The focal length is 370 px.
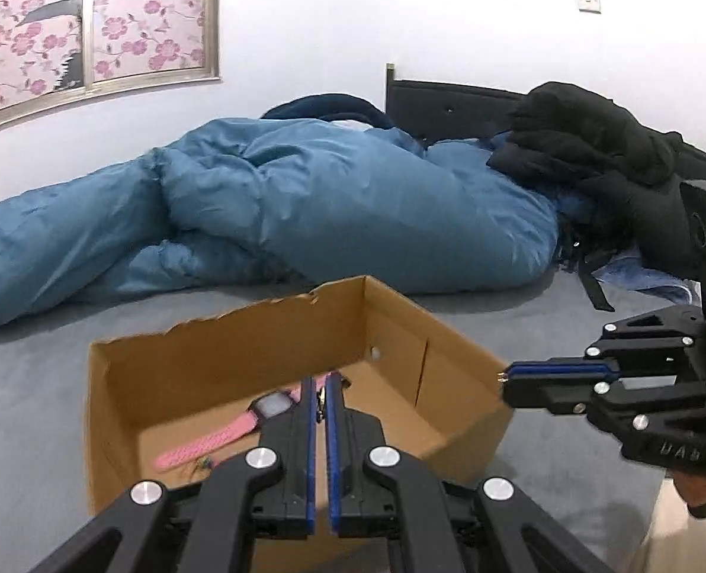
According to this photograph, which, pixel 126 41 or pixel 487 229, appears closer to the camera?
pixel 487 229

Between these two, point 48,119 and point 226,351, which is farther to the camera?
point 48,119

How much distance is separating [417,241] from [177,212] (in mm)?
392

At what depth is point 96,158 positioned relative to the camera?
4.365ft

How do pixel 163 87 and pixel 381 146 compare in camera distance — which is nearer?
pixel 381 146

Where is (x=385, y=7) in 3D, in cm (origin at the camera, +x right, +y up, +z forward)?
(19.5, 132.2, 135.9)

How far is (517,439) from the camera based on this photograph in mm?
332

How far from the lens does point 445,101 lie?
4.318 ft

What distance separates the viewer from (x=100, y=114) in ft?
4.155

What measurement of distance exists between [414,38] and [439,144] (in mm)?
705

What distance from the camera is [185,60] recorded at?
1.497 metres

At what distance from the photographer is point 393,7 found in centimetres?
133.0

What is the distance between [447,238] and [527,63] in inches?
40.09

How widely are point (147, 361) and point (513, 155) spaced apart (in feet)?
2.801

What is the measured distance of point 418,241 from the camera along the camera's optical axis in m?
0.504

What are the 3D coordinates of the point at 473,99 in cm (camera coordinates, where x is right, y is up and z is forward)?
(47.4, 71.3, 121.6)

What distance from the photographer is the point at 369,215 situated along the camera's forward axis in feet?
1.596
